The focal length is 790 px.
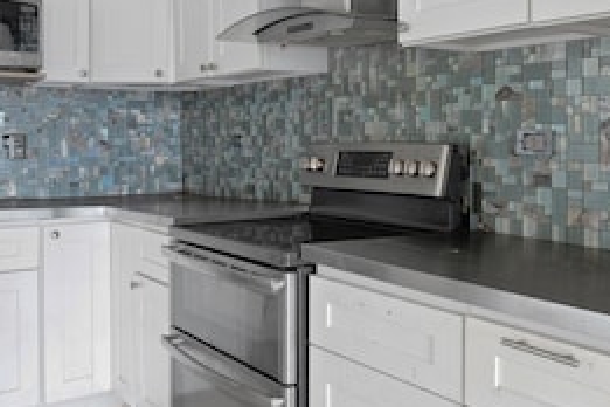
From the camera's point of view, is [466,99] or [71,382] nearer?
[466,99]

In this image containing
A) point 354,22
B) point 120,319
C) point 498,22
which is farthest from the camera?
point 120,319

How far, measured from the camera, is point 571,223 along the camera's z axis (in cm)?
199

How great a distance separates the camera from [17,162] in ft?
12.1

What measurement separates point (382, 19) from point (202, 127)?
1.82 meters

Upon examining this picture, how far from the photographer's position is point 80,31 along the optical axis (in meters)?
3.43

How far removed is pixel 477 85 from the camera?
2249 mm

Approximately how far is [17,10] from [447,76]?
185 centimetres

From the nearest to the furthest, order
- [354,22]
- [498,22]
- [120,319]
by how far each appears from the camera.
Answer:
[498,22]
[354,22]
[120,319]

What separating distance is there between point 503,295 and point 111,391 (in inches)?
93.8

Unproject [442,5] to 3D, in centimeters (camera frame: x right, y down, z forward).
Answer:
(34, -49, 189)

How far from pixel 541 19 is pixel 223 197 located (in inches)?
89.1

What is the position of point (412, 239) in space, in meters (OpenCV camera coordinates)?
(0.29, 0.09, 2.10)

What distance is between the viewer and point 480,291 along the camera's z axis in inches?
57.0

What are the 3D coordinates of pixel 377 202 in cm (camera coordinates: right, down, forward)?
(24, -1, 255)

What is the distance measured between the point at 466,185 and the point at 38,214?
174 cm

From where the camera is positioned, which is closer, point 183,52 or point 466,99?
point 466,99

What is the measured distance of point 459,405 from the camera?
1.55 m

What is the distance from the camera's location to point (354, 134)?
2.81 m

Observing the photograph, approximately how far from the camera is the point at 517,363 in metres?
1.41

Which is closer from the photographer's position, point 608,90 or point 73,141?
point 608,90

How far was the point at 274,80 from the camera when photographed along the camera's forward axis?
10.7ft

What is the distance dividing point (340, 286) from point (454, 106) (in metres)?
0.77
